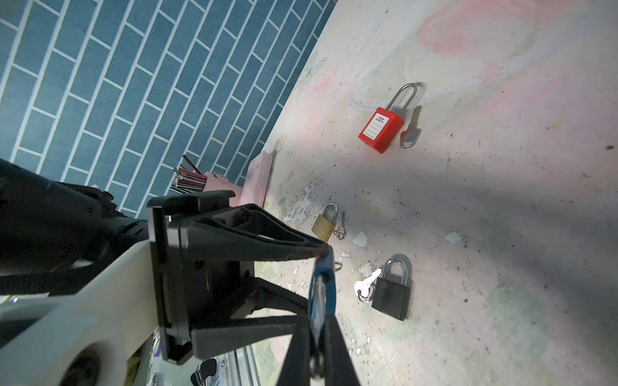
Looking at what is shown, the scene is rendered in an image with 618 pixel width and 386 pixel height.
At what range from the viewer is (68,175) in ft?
1.745

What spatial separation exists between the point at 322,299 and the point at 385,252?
16.1 centimetres

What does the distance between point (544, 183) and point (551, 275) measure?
0.204ft

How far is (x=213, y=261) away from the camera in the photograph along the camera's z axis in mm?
146

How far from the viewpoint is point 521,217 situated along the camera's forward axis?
16.2cm

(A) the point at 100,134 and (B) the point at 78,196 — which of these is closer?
(B) the point at 78,196

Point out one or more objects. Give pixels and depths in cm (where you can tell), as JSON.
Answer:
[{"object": "black padlock", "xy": [391, 293], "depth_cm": 20.3}, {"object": "pale key", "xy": [366, 285], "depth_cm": 23.9}, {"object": "brass padlock", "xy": [324, 224], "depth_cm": 31.1}, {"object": "pink box", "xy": [257, 177], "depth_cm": 51.6}, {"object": "blue padlock", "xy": [330, 286]}, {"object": "red padlock", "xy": [380, 129], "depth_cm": 27.5}]

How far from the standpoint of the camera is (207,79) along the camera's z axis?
0.585m

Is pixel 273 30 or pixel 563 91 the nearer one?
pixel 563 91

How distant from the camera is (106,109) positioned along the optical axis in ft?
1.701

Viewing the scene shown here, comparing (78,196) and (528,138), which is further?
(528,138)

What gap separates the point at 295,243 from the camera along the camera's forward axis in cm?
13.2

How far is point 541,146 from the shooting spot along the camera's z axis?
0.168 meters

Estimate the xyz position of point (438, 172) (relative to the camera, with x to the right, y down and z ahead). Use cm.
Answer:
(12.6, -2.8, 22.2)

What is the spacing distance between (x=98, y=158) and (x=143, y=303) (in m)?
0.633

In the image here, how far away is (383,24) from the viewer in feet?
1.276

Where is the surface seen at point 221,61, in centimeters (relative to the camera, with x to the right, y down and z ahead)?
(-24.9, -35.4, 58.6)

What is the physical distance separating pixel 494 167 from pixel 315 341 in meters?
0.202
